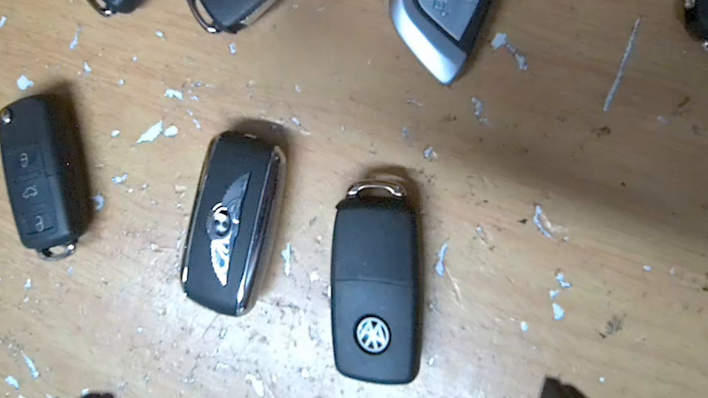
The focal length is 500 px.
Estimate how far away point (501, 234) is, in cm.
18.6
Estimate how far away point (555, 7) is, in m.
0.18
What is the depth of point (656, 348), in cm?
17.4
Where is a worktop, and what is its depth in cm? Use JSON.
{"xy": [678, 267], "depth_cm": 17.2}
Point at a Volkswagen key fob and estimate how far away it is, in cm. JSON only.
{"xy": [374, 292], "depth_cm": 18.1}
